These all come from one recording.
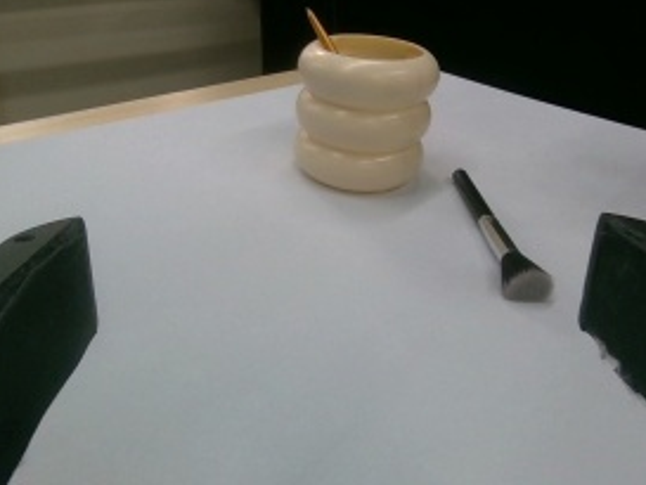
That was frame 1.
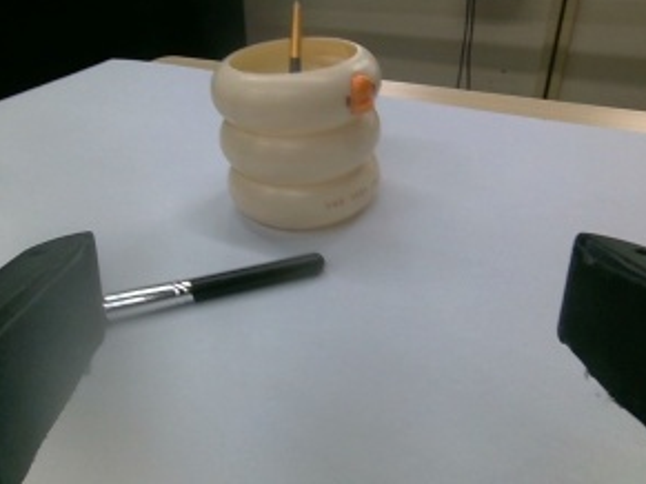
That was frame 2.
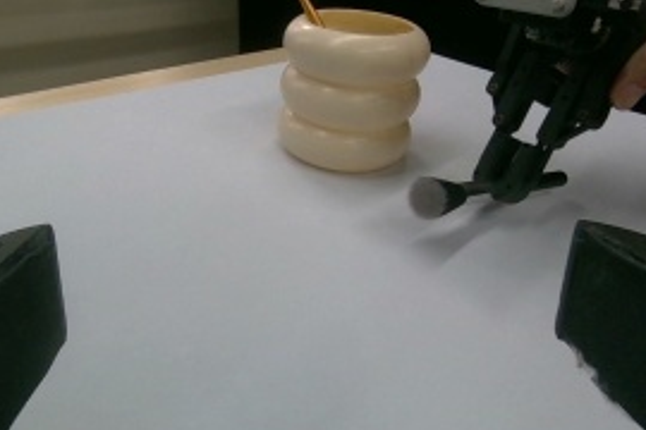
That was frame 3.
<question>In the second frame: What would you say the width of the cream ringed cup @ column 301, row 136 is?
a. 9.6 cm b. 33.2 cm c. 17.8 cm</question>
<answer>a</answer>
